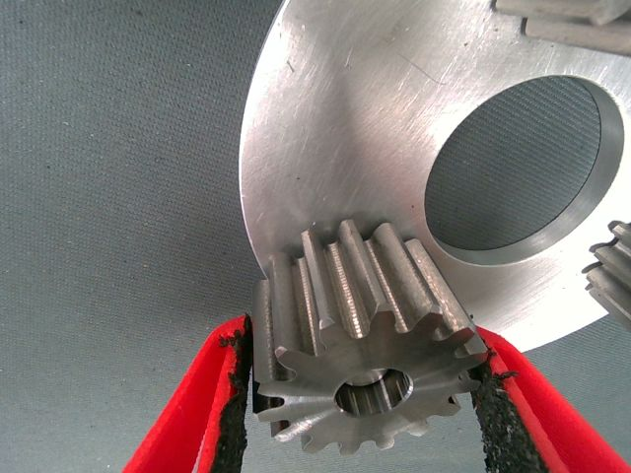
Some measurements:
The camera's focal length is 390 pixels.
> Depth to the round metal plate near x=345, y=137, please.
About 85 mm.
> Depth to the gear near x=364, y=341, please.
About 71 mm.
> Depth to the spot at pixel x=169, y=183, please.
About 93 mm.
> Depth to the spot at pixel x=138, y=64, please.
About 78 mm.
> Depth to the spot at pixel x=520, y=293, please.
About 121 mm.
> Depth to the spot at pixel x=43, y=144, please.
About 84 mm.
